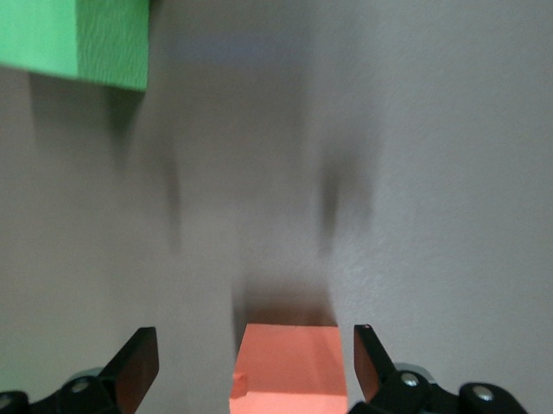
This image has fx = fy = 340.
Q1. Is distance camera to the green block at (73, 39) smaller than 7.5 cm?
A1. nope

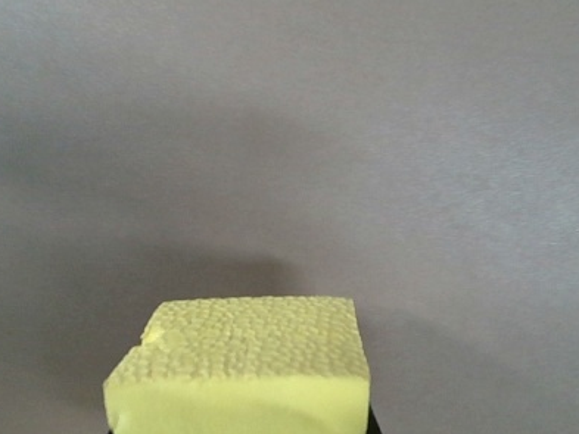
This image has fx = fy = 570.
Q2. Is distance camera to the yellow cube at (240, 412) smaller than 18 cm?
A2. yep

